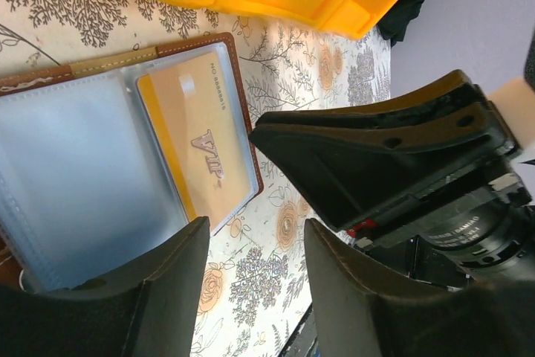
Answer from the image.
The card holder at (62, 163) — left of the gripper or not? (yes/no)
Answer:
Yes.
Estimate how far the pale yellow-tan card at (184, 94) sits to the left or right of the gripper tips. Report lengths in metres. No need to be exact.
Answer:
I'd say 0.03 metres to the left.
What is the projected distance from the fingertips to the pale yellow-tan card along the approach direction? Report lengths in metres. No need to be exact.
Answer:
The pale yellow-tan card is 0.05 metres ahead.
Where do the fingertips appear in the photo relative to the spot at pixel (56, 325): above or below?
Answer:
The fingertips appear above the spot at pixel (56, 325) in the photo.
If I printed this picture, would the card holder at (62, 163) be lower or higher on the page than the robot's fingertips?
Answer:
The card holder at (62, 163) is higher in the picture.
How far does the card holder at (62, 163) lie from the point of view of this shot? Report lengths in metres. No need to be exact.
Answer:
Approximately 0.10 metres.
